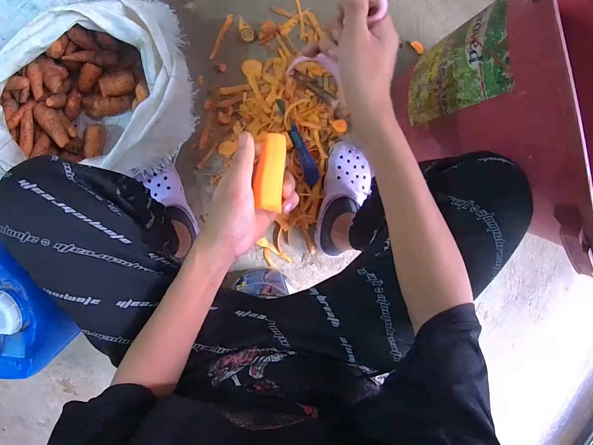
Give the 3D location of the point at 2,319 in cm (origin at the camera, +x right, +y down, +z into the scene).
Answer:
(-42.1, 14.6, 30.8)

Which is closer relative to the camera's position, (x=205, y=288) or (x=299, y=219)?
(x=205, y=288)

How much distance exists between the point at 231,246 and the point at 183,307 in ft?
0.259

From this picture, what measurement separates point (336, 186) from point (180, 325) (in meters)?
0.448

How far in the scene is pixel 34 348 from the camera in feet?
1.169

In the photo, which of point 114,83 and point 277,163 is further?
point 114,83

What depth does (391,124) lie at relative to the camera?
0.273 m

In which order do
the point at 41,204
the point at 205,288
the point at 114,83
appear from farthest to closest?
the point at 114,83 > the point at 205,288 > the point at 41,204

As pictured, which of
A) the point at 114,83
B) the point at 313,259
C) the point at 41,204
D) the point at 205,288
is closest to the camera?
the point at 41,204

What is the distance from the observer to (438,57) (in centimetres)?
47.1

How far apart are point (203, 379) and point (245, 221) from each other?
189mm

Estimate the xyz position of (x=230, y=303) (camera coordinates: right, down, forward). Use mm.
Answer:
(-80, 101, 383)

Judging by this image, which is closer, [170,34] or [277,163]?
[277,163]

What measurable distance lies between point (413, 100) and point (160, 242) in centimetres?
52.3

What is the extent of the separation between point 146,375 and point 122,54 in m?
0.614

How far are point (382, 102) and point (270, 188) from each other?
0.438 ft

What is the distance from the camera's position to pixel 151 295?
319 mm

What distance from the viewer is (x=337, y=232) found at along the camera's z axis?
2.112 feet

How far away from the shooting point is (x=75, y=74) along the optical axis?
549 mm

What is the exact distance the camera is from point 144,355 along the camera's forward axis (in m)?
0.285

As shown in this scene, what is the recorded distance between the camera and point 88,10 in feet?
1.290

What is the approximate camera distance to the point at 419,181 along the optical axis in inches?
11.28

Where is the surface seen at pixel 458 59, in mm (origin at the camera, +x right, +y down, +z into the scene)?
(260, -240, 399)
